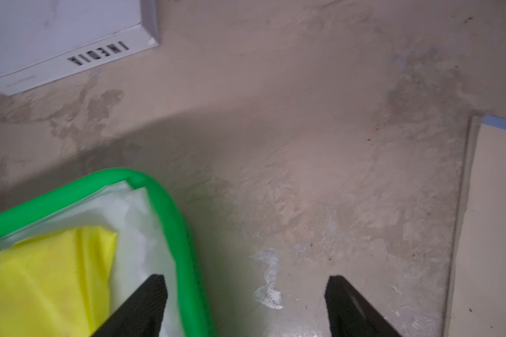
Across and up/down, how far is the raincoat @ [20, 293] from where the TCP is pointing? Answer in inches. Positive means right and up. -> [-7, -3]
